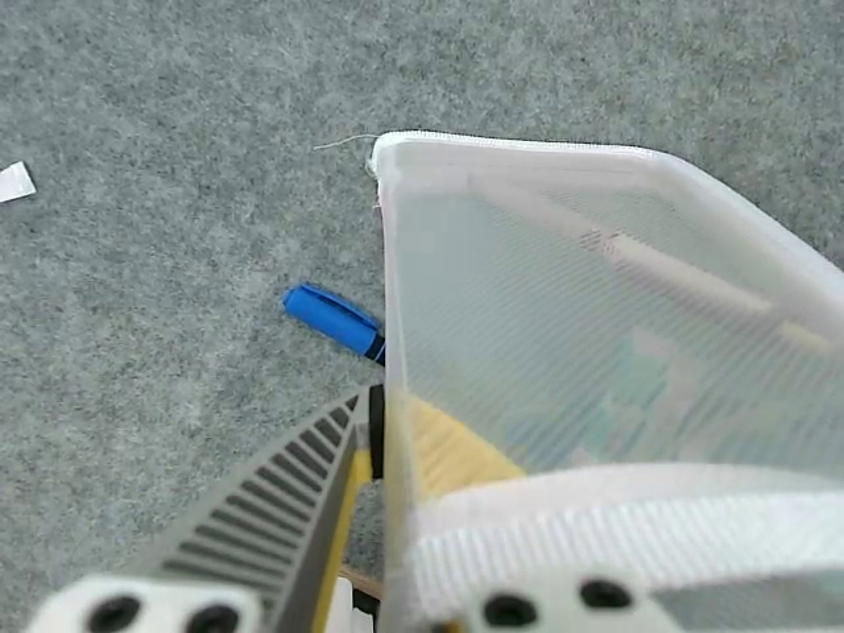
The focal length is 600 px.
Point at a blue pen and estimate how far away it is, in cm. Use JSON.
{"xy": [331, 318], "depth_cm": 23.1}
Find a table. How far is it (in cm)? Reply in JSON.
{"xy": [160, 158], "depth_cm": 23.1}
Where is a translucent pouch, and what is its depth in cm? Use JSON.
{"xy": [580, 318], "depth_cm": 18.7}
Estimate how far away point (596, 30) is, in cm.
22.9
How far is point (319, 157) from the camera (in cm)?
23.5
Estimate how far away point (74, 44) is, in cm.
22.5
